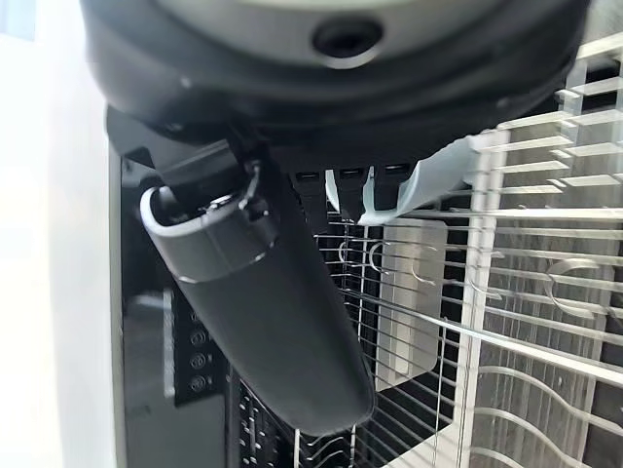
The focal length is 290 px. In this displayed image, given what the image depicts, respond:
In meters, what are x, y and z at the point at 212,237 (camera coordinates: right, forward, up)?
(-0.020, 0.061, 0.001)

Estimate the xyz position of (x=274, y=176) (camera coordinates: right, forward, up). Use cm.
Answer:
(-0.8, 6.7, 1.5)

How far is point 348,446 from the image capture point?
456 millimetres

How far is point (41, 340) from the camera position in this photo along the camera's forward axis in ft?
0.730

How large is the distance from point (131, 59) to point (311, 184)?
0.281ft

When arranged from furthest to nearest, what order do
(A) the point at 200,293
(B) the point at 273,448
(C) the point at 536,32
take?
(B) the point at 273,448 > (A) the point at 200,293 > (C) the point at 536,32

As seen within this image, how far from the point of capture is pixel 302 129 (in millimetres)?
60

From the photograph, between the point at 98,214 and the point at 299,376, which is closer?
the point at 299,376

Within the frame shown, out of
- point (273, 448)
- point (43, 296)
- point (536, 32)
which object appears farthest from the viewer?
point (273, 448)

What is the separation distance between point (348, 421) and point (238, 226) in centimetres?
7.0

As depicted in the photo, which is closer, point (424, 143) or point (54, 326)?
point (424, 143)

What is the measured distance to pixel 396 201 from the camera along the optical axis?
0.154m

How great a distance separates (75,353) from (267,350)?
24.6cm

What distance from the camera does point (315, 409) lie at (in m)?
0.085

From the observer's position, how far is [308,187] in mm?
128

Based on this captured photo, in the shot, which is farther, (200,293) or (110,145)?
(110,145)

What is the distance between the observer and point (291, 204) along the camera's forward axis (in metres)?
0.070

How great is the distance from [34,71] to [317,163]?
0.246m

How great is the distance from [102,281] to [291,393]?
22.8 cm

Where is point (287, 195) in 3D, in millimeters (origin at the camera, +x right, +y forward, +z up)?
(-6, 69, 11)

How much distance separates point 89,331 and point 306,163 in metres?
0.257

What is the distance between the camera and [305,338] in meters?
0.075

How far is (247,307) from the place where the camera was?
0.227 feet
